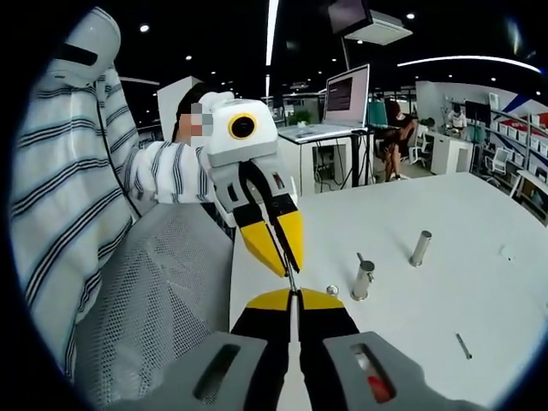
If I'm looking through this camera, how far away is the surface at column 195, row 154?
Answer: About 23.7cm
Estimate the distance between the camera and the surface at column 301, row 104.
Answer: About 468.1cm
how far away is the surface at column 361, row 192 from the surface at column 176, row 214
Answer: About 48.6cm
how far away is the surface at column 361, row 270 from the surface at column 301, row 104
Answer: About 551.1cm
Where along the depth axis is the surface at column 176, row 214, counting from the camera?
Answer: About 27.7cm
Any idea how far the surface at column 195, row 154 is from the surface at column 354, row 342?
Answer: About 27.8cm
What's the z-distance of the surface at column 361, row 192 from the camera?
Answer: About 51.5cm
Give me the depth of the surface at column 354, row 342.
Answer: About 5.0cm
